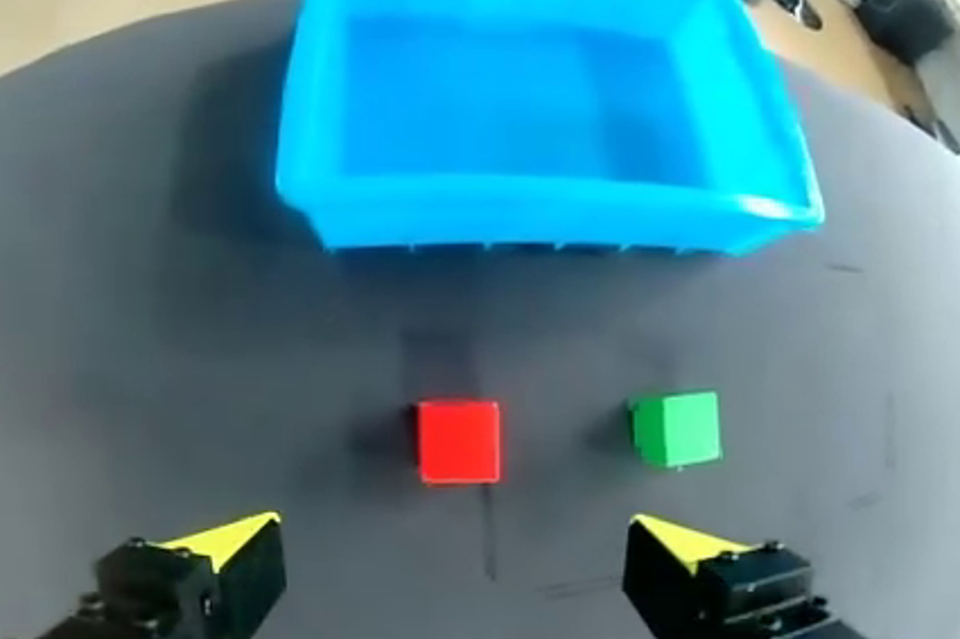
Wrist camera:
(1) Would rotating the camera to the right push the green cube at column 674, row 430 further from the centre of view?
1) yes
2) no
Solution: 2)
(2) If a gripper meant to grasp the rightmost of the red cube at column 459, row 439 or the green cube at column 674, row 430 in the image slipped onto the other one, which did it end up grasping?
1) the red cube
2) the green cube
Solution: 1)
